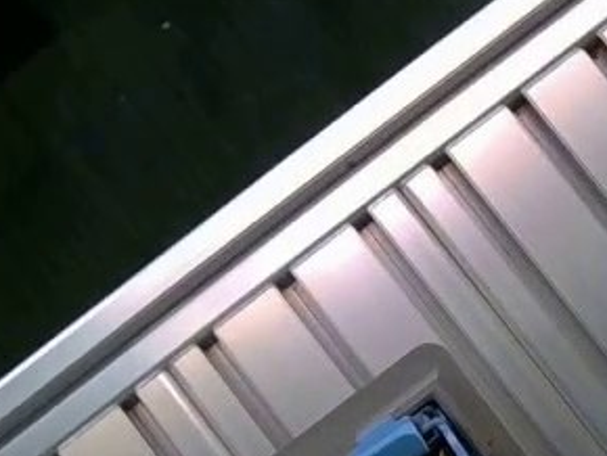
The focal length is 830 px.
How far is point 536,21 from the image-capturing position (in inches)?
13.60

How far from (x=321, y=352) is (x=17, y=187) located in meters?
1.008

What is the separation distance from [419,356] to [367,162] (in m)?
0.086

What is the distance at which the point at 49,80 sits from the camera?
1.273 metres

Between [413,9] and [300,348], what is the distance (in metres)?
0.947

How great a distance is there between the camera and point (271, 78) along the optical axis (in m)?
1.216

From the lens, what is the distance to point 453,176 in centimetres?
34.3

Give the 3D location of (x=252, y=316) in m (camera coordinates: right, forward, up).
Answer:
(-0.020, 0.341, -0.036)

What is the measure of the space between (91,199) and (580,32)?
98.0cm

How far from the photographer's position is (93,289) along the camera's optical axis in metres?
1.201

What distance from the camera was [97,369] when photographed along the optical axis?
353mm

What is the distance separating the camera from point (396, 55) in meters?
1.188

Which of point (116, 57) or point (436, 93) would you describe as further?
point (116, 57)

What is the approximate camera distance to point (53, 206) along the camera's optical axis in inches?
48.70

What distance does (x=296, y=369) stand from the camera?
33.4cm

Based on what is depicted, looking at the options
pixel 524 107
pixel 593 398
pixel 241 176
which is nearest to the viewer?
pixel 593 398

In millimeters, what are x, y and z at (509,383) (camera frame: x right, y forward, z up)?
(82, 318, -62)

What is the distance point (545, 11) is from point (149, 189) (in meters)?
0.926

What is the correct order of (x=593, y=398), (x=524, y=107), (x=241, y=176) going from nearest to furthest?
(x=593, y=398), (x=524, y=107), (x=241, y=176)

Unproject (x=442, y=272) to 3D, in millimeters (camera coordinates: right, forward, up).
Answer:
(56, 331, -18)

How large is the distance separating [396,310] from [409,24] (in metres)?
0.928

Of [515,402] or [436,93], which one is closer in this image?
[515,402]
